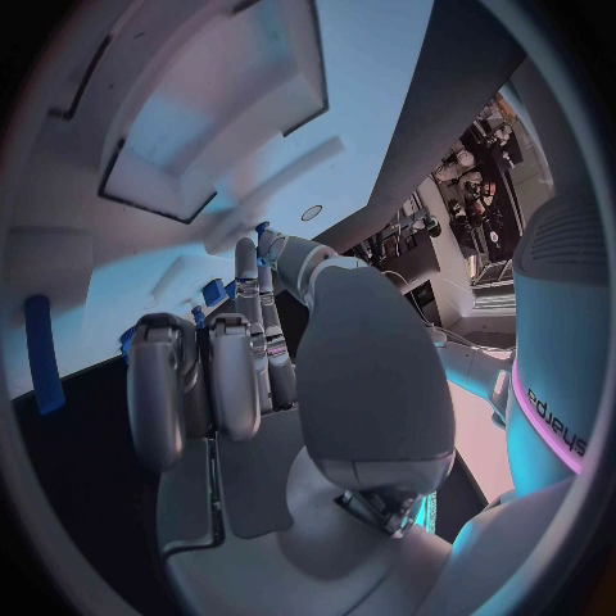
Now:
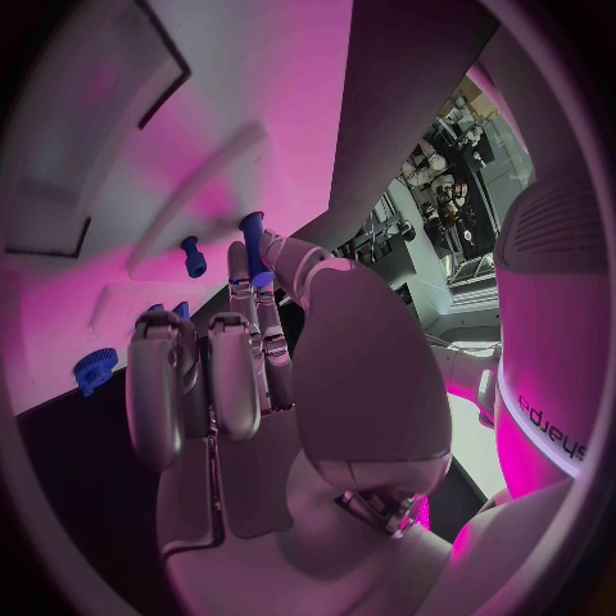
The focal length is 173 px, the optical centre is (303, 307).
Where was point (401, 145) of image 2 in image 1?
[435, 151]
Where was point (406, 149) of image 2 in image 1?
[439, 154]
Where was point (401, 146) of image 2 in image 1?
[434, 152]
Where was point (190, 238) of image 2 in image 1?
[267, 221]
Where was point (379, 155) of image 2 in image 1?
[415, 160]
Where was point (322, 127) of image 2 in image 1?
[379, 142]
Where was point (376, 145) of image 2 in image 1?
[415, 153]
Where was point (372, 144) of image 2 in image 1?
[412, 152]
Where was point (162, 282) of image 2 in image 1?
[229, 258]
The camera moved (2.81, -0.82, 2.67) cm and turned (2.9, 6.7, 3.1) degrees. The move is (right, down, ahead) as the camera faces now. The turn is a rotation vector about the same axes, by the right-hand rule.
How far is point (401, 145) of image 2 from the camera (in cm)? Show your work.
Same point in image 1: (435, 151)
Lens distortion: too large to triangulate
Estimated depth ≈ 15.7 cm
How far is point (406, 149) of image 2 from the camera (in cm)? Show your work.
Same point in image 1: (439, 154)
Lens distortion: too large to triangulate
Estimated depth ≈ 17.0 cm
